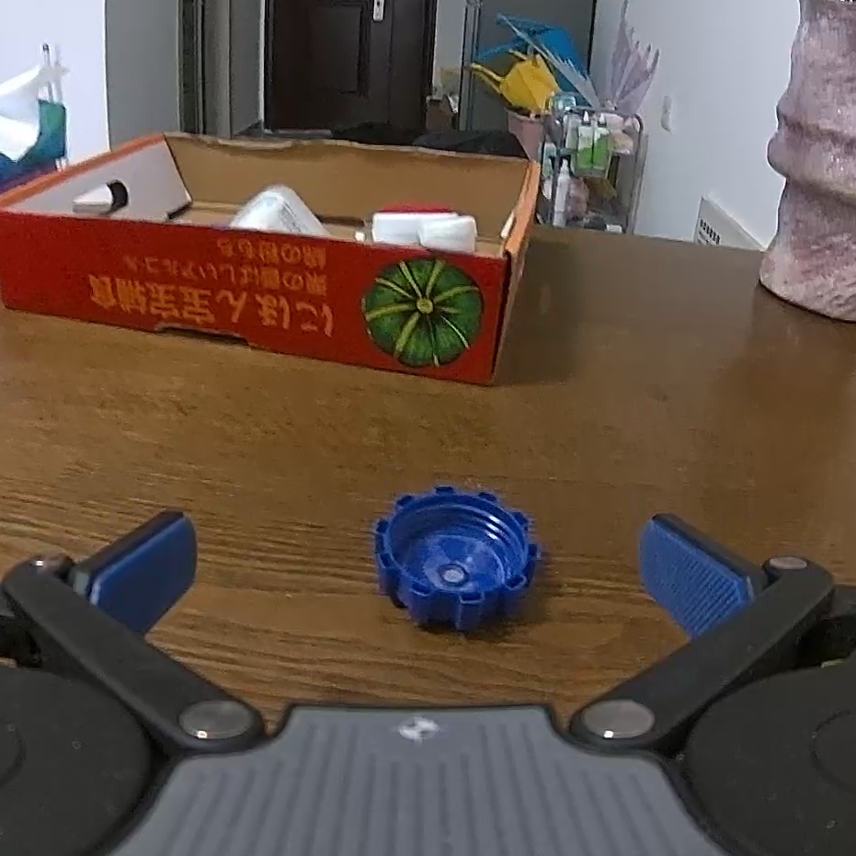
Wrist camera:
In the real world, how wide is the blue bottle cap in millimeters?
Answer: Approx. 54 mm.
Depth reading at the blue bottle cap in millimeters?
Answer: Approx. 227 mm.
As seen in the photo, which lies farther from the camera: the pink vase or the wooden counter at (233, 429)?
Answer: The pink vase.
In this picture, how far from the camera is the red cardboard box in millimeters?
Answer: Approx. 349 mm.
